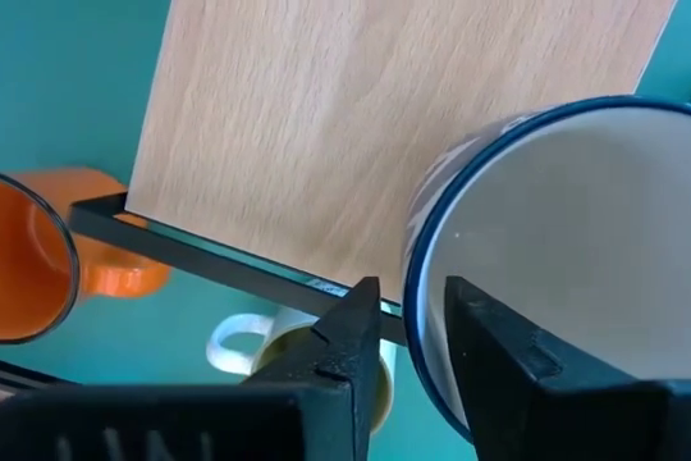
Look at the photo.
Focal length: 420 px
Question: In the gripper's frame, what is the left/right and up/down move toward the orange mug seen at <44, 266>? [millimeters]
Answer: Move 273 mm to the left and 84 mm down.

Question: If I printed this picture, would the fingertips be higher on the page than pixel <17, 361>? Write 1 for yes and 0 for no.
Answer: 1.

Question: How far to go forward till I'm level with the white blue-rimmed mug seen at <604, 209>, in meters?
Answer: Close to 0.022 m.

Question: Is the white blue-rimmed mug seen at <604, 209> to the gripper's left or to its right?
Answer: Right for the white blue-rimmed mug seen at <604, 209>.

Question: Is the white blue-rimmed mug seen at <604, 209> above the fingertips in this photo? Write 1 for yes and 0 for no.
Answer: 1.

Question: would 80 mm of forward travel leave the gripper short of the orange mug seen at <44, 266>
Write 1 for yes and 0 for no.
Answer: 1

